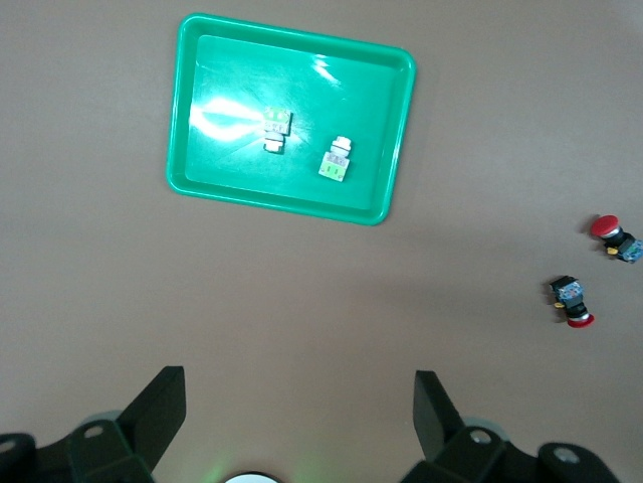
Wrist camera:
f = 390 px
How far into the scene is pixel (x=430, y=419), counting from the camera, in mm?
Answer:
126mm
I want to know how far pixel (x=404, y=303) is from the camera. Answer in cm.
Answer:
64.1cm
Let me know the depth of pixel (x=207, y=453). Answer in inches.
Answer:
27.6in
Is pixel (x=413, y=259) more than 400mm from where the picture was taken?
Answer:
yes
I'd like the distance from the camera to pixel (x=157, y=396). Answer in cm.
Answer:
12.6cm
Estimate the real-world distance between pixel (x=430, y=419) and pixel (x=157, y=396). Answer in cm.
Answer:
8.9cm
